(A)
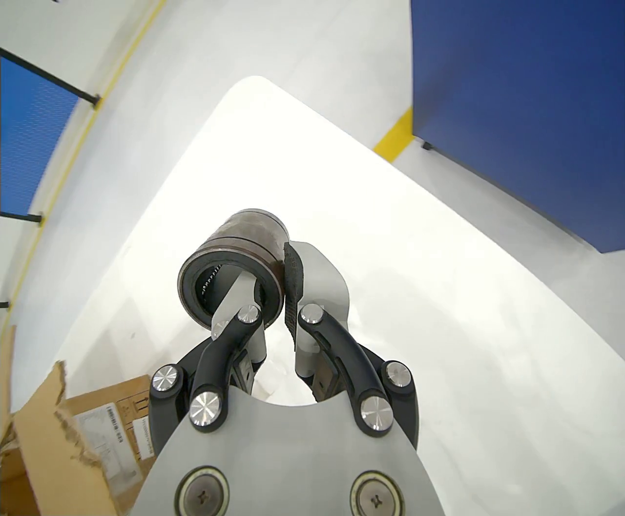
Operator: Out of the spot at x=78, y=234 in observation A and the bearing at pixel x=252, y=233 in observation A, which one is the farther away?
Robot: The spot at x=78, y=234 in observation A is deeper.
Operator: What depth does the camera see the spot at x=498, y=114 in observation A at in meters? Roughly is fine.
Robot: I'd say 0.45 m.
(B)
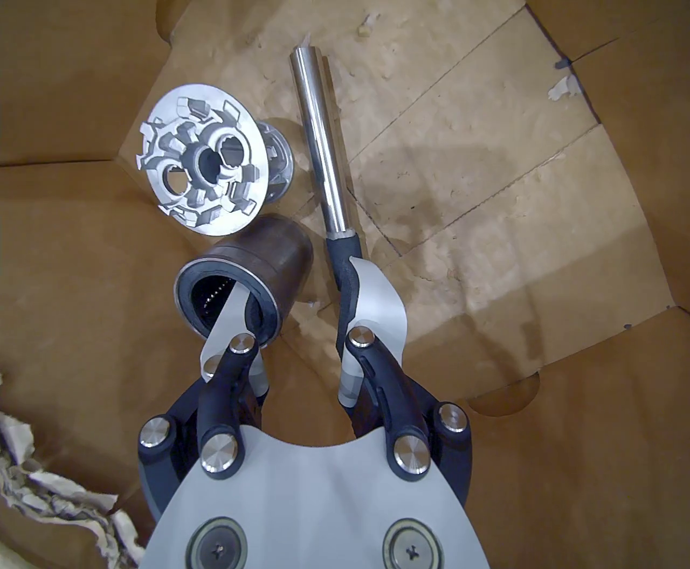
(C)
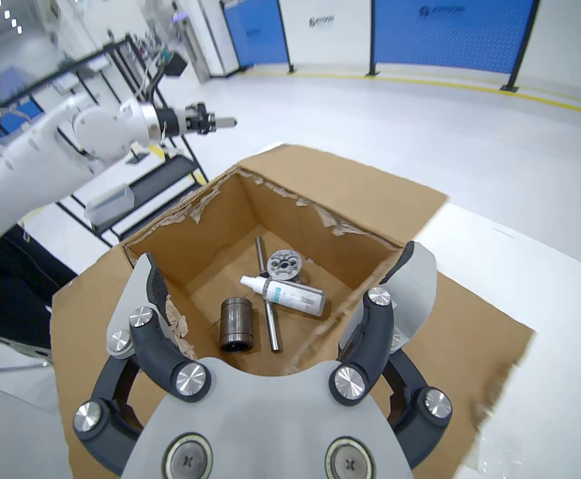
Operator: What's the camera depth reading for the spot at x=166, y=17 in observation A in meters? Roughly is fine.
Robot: The camera is 1.70 m from the spot at x=166, y=17 in observation A.
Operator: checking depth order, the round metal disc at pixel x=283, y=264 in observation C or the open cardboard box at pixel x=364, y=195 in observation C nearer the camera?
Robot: It looks like the open cardboard box is nearer.
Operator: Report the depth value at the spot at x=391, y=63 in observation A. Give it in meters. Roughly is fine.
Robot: I'd estimate 0.92 m.
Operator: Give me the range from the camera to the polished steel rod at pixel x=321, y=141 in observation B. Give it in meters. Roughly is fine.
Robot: It's about 0.13 m away.
